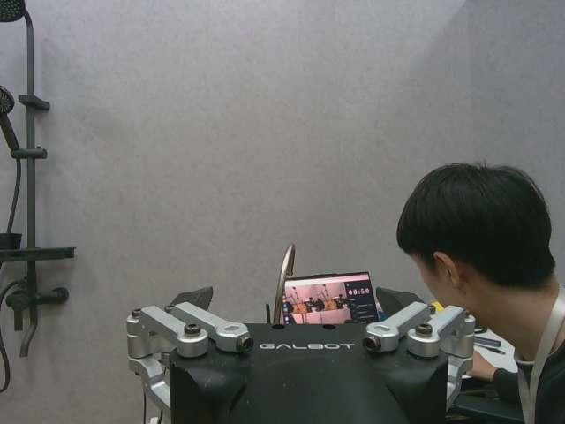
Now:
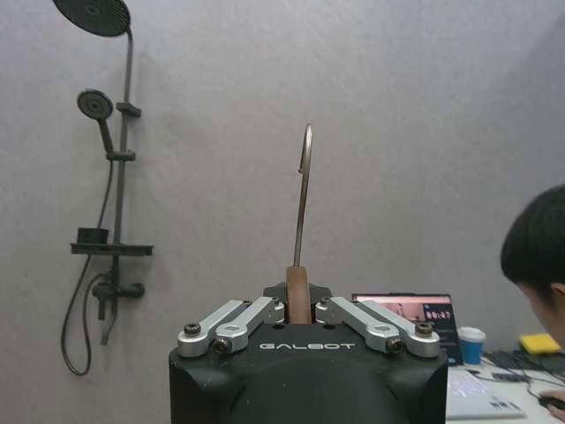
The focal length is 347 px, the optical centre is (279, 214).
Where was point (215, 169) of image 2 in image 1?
[137, 164]
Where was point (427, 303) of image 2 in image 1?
[348, 281]
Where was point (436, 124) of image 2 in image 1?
[352, 113]
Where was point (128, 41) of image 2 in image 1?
[27, 27]
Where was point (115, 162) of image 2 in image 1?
[22, 161]
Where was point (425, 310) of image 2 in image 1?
[347, 288]
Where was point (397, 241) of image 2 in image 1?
[321, 226]
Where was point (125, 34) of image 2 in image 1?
[23, 19]
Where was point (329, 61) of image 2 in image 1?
[248, 52]
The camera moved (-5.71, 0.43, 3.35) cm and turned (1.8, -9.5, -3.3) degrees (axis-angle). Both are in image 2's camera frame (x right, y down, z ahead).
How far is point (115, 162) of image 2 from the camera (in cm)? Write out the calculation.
In image 1: (22, 161)
Lens distortion: small
With the camera's turn undone = (22, 161) rotated by (-1.8, 9.5, 3.3) degrees = (106, 165)
Parallax in x = 106 - 115 = -9 px, too small to triangulate
Depth ≈ 140.2 cm
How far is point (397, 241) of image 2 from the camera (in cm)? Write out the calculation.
In image 1: (321, 226)
Lens distortion: small
With the camera's turn undone = (321, 226) rotated by (-1.8, 9.5, 3.3) degrees = (380, 242)
Parallax in x = 380 - 397 = -17 px
Pixels from centre = 380 - 279 = 101 px
Depth = (focal length × move right - pixels from centre × move ahead) / parallax = (347 × (-5.71) - 101 × 3.35) / (-17) = (-1981.37 - 338.35) / (-17) = -2319.72 / (-17) = 136.5 cm
